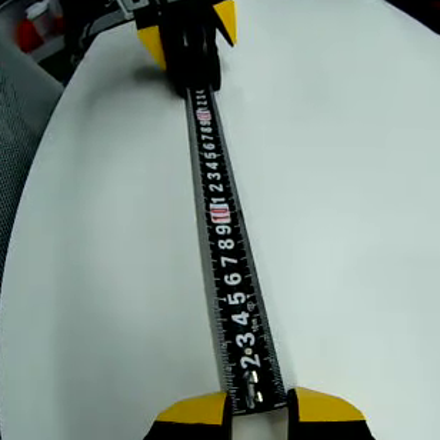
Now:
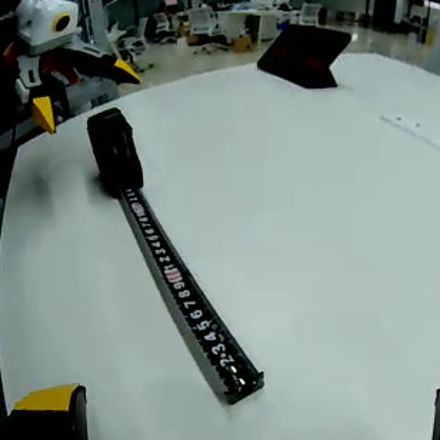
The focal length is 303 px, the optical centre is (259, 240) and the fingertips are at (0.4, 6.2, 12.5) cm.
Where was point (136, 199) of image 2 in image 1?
[205, 103]
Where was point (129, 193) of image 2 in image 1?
[199, 95]
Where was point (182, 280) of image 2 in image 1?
[229, 224]
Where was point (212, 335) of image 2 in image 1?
[243, 316]
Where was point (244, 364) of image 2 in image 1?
[271, 376]
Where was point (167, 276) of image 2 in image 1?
[212, 213]
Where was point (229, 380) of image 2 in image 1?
[243, 392]
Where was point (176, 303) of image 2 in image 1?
[211, 254]
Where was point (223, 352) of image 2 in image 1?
[250, 346]
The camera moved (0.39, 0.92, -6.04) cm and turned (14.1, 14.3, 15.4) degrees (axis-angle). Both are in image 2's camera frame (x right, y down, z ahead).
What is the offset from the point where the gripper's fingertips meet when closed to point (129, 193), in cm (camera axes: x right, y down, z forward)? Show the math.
In image 1: (199, 95)
Lens distortion: too large to triangulate
Depth by eye ≈ 29.3 cm
Right of the camera ≈ -13.6 cm
Down from the camera ≈ -4.9 cm
Offset = (right, down, depth) - fingertips = (-13.6, -4.9, 29.3) - (0.4, 6.2, 12.5) = (-14.0, -11.1, 16.8) cm
Is that point where the fingertips would close? no
